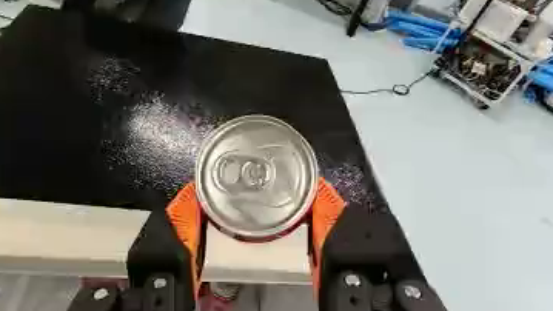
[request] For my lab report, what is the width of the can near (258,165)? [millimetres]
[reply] 59 millimetres
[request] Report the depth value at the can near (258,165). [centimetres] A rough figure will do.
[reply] 18 centimetres
